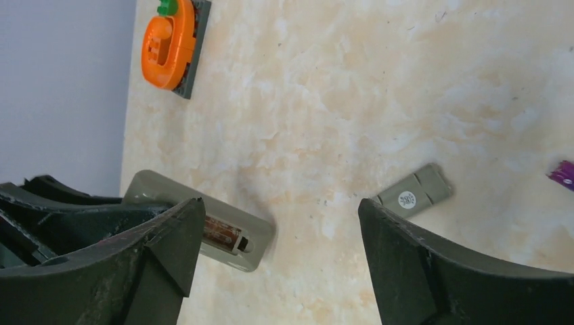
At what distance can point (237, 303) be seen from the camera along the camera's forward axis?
0.311 m

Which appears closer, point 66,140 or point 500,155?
point 500,155

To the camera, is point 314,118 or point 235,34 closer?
point 314,118

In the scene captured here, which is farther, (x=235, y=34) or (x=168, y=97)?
(x=168, y=97)

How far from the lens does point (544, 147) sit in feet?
0.463

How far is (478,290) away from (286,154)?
0.708 feet

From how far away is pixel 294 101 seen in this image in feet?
0.863

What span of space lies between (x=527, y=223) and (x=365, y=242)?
8.4 centimetres

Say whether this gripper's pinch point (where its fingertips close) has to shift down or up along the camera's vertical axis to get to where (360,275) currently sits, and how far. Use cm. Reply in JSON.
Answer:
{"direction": "down", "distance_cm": 6.0}

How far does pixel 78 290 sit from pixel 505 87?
0.196m

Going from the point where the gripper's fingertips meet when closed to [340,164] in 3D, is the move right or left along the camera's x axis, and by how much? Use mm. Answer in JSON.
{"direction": "right", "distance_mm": 45}

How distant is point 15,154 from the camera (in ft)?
1.781

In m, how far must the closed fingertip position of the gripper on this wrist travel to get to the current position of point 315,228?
0.101

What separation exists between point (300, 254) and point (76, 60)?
2.023 ft

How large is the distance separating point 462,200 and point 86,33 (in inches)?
28.20

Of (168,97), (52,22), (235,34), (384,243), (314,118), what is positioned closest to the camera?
(384,243)

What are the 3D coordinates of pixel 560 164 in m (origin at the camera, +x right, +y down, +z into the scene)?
(0.129, 0.000, 0.137)

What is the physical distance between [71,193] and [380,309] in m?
0.263

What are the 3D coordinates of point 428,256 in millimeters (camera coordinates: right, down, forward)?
(39, 25, 79)

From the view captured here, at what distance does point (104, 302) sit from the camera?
0.069m

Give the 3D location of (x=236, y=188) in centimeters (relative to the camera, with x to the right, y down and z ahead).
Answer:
(-5.5, 2.6, 32.0)

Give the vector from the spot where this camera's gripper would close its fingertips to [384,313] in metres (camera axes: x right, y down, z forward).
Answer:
(0.042, 0.038, -0.036)

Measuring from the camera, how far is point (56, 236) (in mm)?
216

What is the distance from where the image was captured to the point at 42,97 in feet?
1.823

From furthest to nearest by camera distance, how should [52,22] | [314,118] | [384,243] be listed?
[52,22] > [314,118] > [384,243]

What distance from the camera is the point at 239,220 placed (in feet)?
0.846

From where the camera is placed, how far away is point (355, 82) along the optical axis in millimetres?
219
